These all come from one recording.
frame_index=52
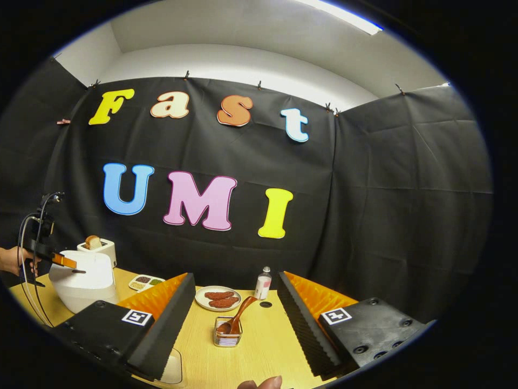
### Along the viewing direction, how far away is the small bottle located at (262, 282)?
Around 65.0 centimetres.

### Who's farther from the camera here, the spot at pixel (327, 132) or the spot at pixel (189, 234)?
The spot at pixel (327, 132).

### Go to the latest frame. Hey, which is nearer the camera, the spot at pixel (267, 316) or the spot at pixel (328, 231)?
The spot at pixel (267, 316).

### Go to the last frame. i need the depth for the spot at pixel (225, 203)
Around 87.4 centimetres.

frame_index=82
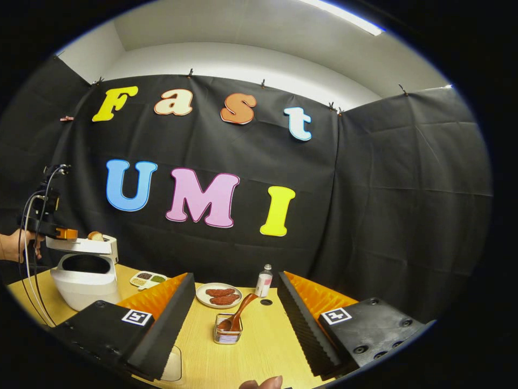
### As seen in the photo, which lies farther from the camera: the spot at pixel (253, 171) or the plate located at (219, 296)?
The spot at pixel (253, 171).

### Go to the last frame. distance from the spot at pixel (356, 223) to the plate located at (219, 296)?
Around 82.2 centimetres.

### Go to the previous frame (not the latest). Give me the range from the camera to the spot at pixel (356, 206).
Around 88.4 centimetres.

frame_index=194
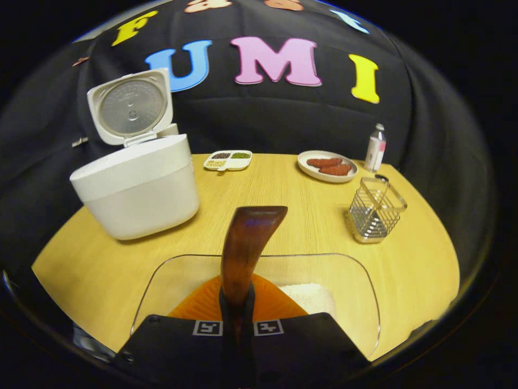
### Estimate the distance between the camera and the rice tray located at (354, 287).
Around 19.6 centimetres.

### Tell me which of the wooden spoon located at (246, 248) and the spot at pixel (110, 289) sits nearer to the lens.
The wooden spoon located at (246, 248).

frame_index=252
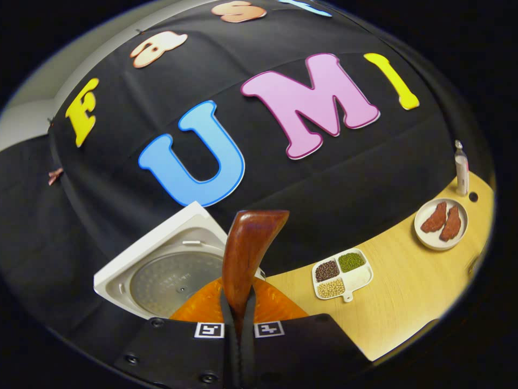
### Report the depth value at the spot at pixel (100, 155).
Around 36.8 centimetres.

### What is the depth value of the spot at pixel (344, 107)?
Around 40.9 centimetres.

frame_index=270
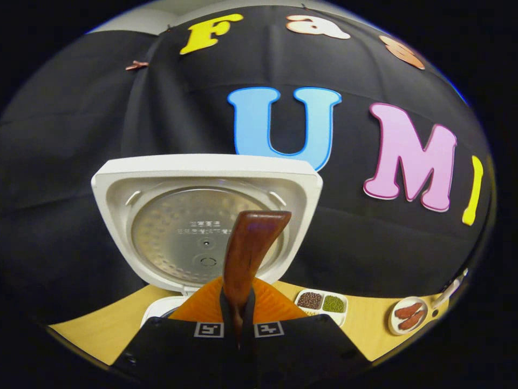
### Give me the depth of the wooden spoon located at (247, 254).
Around 8.6 centimetres.

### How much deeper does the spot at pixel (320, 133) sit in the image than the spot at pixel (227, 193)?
Around 26.3 centimetres.

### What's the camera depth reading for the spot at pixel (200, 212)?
Around 15.9 centimetres.

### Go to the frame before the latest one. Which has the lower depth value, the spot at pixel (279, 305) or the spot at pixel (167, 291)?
The spot at pixel (279, 305).

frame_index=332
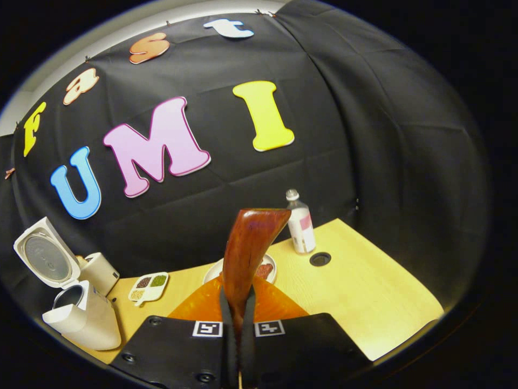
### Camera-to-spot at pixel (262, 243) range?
Around 9.6 centimetres.

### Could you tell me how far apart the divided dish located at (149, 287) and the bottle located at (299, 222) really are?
Around 53.4 centimetres.

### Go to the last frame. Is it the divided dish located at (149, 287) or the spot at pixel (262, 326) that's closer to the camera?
The spot at pixel (262, 326).

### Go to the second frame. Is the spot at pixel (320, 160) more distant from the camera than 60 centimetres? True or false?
True.

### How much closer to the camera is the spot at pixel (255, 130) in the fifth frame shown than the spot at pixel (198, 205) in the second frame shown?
40.6 centimetres.

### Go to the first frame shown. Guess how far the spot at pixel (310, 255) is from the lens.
Around 100.5 centimetres.

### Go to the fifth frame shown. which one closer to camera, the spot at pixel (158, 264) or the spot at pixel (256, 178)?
The spot at pixel (256, 178).

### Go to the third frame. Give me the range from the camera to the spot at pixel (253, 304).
Around 8.4 centimetres.

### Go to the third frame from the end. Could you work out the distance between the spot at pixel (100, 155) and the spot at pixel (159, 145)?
Around 23.3 centimetres.

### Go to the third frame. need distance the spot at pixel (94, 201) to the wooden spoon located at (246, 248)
Around 27.6 centimetres.

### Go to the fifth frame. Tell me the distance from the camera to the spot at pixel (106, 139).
Around 40.9 centimetres.

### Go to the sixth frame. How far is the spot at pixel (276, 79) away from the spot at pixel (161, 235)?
Around 83.5 centimetres.

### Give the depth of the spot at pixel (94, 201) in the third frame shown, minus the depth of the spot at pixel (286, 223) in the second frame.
-78.2 centimetres.

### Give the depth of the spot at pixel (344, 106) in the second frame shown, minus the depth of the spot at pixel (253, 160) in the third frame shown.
57.6 centimetres.

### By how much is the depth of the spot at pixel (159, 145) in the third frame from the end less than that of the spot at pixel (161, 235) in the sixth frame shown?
15.1 centimetres.

